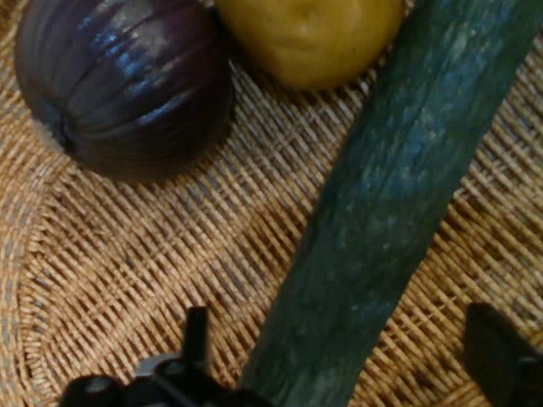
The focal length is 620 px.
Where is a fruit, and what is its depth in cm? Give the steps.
Pixel: (311, 21)
Edge pixels: (231, 32), (396, 32)
Apparent span = 396 - 231 = 165 px
Physical span: about 5.4 cm
Distance = focal length * physical span / apparent span = 620 * 5.4 / 165 = 20.3 cm
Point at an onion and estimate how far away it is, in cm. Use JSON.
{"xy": [127, 71], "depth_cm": 19.7}
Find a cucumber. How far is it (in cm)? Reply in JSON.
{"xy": [384, 200], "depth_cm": 19.1}
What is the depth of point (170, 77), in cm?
20.1
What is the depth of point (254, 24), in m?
0.202
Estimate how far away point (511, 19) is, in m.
0.187
